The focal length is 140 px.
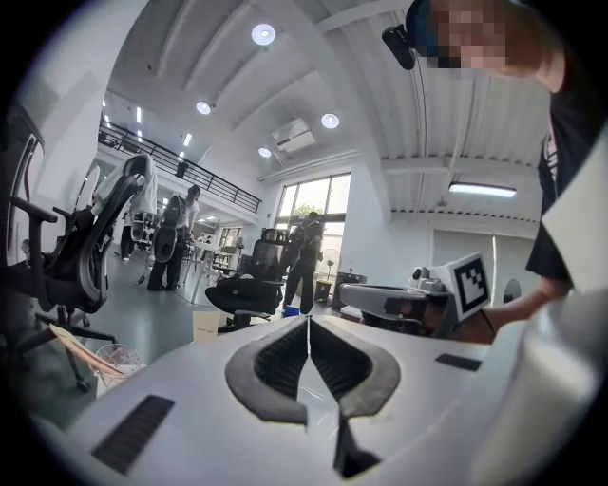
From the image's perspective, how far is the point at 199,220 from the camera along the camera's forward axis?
6372 mm

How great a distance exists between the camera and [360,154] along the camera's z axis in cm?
406.9

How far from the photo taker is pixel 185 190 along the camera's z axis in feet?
12.907

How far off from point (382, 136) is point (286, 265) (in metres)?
1.966

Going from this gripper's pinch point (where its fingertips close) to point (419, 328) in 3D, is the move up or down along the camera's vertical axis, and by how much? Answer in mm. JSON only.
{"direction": "down", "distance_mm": 53}

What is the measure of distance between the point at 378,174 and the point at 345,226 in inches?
85.85

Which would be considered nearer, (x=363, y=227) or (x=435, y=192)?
(x=435, y=192)

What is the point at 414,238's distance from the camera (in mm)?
2906

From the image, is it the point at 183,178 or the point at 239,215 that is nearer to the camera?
the point at 183,178

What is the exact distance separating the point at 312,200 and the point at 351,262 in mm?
2952

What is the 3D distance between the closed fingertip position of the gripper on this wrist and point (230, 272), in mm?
1402

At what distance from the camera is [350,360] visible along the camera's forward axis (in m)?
0.066

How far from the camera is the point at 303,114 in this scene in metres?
3.909

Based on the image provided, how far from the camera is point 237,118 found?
13.865 feet

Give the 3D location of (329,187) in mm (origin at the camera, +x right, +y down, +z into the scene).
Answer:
(839, -2087, 5049)

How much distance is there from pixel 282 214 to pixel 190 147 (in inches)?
208.63

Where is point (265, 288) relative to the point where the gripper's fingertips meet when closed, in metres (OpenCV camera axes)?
(-0.339, 0.307, 0.995)

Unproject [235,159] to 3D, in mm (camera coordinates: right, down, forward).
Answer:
(-3130, -3688, 5371)

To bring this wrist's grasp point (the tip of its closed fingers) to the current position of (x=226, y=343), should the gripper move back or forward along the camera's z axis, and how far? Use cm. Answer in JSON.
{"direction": "back", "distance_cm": 4.5}

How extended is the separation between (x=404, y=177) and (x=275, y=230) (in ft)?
7.601

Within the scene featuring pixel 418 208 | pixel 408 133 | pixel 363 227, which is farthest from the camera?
pixel 363 227

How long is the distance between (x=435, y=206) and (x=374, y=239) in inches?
64.41

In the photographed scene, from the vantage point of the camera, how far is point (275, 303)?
3.638 feet

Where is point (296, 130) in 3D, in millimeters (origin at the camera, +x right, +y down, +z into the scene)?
(-326, -3846, 4096)

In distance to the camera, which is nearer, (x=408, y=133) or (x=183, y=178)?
(x=408, y=133)

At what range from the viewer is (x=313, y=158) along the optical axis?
503.5 cm

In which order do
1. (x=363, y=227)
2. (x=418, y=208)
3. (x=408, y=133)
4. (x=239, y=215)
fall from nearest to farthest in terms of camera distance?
(x=408, y=133) < (x=418, y=208) < (x=363, y=227) < (x=239, y=215)
